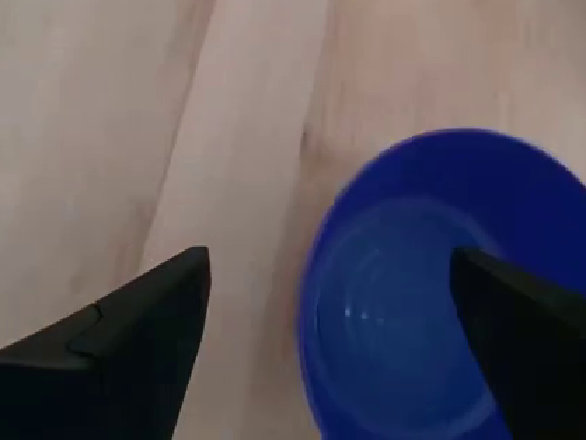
Q1. How deep is the blue bowl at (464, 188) relative to the fingertips, in the gripper's pointing direction? Use a full sentence.
A1. The approach-axis offset between the TCP and the blue bowl is 82 mm.

Q2. Should the TCP slide left or right to align with the blue bowl? Use a full sentence.
A2. Horizontally, the blue bowl is offset from the gripper to the right.

